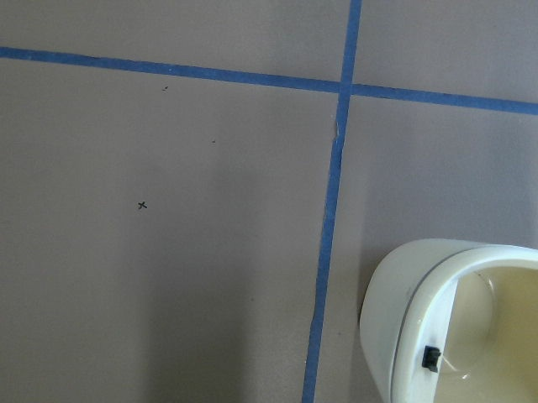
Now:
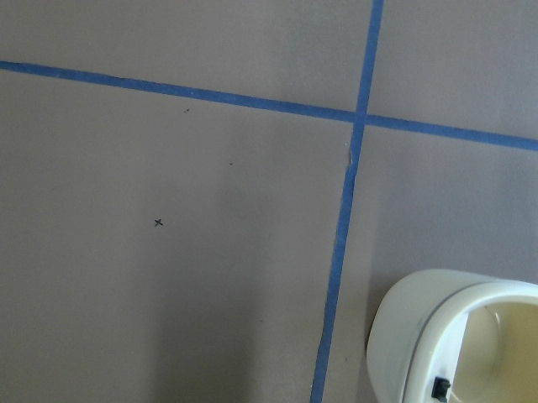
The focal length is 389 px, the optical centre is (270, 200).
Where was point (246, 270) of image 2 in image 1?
[235, 250]
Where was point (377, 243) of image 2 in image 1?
[366, 215]
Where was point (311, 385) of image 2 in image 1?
[305, 361]
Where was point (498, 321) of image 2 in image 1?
[492, 286]
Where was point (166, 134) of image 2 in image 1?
[145, 114]
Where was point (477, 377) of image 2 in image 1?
[472, 345]
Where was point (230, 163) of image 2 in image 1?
[213, 141]
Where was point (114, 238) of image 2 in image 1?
[99, 223]
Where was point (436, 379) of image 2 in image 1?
[426, 348]
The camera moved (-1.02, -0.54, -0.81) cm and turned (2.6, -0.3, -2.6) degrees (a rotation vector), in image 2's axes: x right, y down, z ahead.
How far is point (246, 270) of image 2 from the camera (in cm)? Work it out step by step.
In image 1: (235, 250)
Lens distortion: small
Without the rotation = (235, 250) rotated by (-2.6, 0.3, 2.6) degrees = (234, 266)
Shift in x = 234 - 246 = -12 px
Pixels from centre = 234 - 270 = -36 px
Depth = (focal length * move right - pixels from centre * move ahead) / shift = (389 * (-1.02) - (-36) * (-0.81)) / (-12) = (-396.78 - 29.16) / (-12) = -425.94 / (-12) = 35.5 cm
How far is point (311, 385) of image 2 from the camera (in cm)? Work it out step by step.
In image 1: (305, 361)
Lens distortion: small
Without the rotation = (305, 361) rotated by (-2.6, 0.3, 2.6) degrees = (300, 384)
Shift in x = 300 - 311 = -11 px
Pixels from centre = 300 - 270 = 30 px
Depth = (focal length * move right - pixels from centre * move ahead) / shift = (389 * (-1.02) - 30 * (-0.81)) / (-11) = (-396.78 - (-24.3)) / (-11) = -372.48 / (-11) = 33.9 cm
